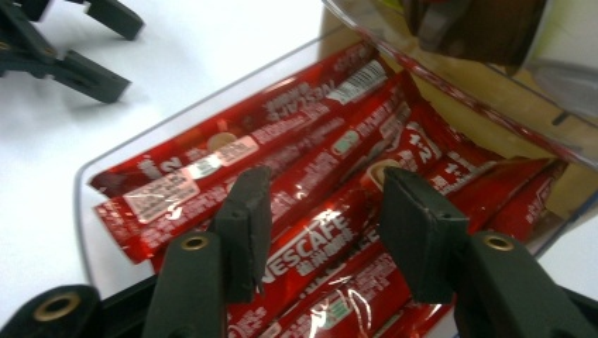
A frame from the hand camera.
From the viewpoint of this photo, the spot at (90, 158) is 193 mm away.
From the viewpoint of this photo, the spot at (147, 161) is 120 mm away.
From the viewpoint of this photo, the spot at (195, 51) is 276 mm away.
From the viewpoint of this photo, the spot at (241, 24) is 312 mm away.
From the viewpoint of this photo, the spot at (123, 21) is 263 mm away.
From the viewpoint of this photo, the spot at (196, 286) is 54 mm away.
